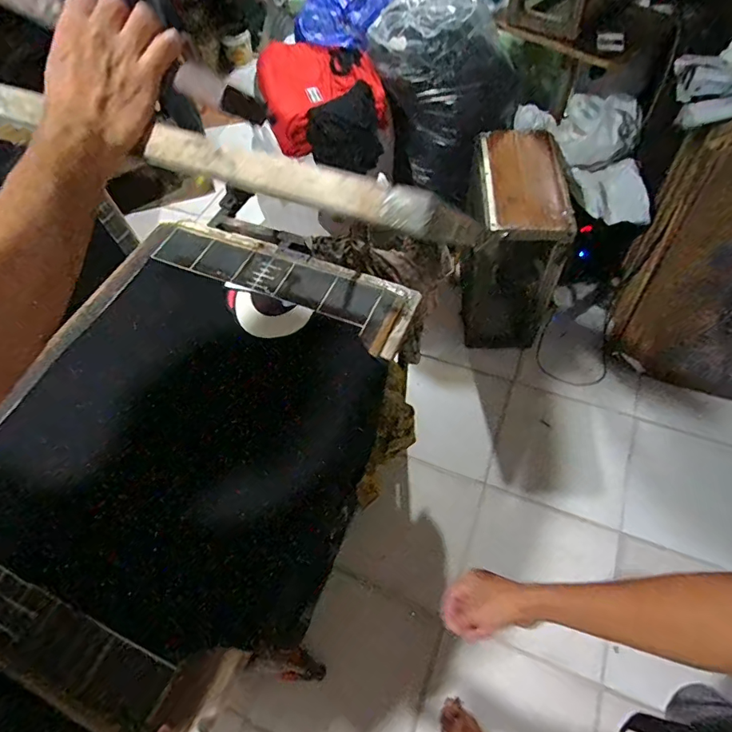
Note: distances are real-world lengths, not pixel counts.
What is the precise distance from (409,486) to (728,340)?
118.9cm

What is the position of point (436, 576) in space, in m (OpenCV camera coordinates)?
(0.206, 0.614, 1.371)

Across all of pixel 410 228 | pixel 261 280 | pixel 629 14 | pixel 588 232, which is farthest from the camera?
pixel 588 232

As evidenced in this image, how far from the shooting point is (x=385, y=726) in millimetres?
1172

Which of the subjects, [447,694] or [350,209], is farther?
[447,694]

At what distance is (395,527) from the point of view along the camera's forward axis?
55.95 inches

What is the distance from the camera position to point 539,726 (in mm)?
1161

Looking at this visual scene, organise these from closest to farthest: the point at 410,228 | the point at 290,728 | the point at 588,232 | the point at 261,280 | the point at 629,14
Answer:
the point at 410,228
the point at 261,280
the point at 290,728
the point at 629,14
the point at 588,232

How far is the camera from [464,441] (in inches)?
61.81

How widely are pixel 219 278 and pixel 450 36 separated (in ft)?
3.548

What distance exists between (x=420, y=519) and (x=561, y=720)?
58.6cm

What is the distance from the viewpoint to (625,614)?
46.2 cm

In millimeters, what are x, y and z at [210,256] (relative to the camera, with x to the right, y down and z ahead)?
(-335, -237, 1011)

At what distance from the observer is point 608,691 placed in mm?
1171

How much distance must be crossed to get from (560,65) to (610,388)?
1.130 meters

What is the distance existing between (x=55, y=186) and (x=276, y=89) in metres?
1.557

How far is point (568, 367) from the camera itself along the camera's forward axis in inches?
65.38

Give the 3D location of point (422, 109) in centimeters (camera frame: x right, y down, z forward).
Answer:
(19.1, -87.1, 159.7)

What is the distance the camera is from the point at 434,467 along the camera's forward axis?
1.506 m

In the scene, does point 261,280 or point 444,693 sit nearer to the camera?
point 261,280

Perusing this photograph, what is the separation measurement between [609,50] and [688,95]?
1.172 ft

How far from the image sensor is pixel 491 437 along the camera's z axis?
1593 mm

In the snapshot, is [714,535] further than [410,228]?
Yes
